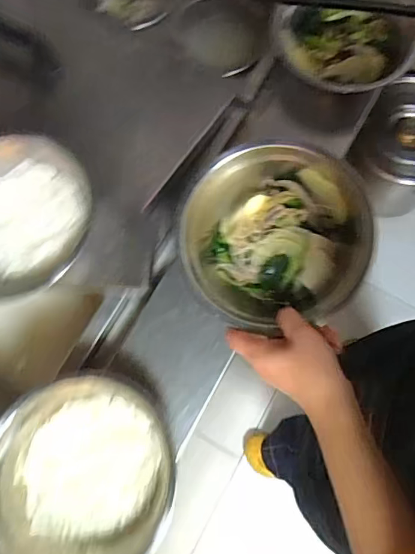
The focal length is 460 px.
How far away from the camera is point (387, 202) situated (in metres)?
1.18

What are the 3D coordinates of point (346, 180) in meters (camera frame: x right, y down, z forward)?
(0.139, -0.097, 0.442)

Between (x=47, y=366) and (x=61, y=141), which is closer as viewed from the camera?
(x=61, y=141)

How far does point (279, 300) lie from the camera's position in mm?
479

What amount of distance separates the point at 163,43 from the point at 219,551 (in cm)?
119.1

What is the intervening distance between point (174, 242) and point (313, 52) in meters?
0.31

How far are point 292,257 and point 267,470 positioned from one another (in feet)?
3.02

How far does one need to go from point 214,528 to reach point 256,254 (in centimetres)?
103.8

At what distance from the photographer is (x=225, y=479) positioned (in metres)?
1.28

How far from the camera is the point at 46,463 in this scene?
54.8cm

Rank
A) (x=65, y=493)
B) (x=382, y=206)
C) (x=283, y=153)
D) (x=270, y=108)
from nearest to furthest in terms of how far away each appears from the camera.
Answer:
(x=283, y=153)
(x=65, y=493)
(x=270, y=108)
(x=382, y=206)

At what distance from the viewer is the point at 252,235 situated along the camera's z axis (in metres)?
0.47

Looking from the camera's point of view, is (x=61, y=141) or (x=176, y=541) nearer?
(x=61, y=141)

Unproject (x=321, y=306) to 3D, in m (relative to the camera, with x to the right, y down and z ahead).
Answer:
(0.111, 0.027, 0.439)

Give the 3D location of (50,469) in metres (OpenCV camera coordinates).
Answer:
(-0.162, 0.201, 0.546)

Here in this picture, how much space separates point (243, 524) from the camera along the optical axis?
4.122 feet

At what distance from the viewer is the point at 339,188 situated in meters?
0.45

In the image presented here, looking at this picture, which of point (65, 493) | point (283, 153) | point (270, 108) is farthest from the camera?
point (270, 108)

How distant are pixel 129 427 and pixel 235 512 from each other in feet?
2.79

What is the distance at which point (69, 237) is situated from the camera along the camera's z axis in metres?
0.57

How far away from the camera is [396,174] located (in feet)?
3.52

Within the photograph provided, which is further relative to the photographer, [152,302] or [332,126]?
[332,126]

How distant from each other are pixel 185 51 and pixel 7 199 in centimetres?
34.9
